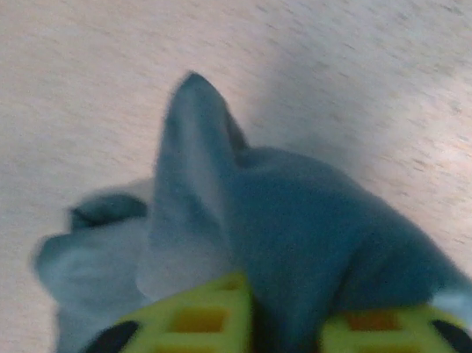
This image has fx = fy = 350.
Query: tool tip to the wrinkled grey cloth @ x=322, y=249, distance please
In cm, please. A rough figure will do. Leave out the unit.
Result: 2
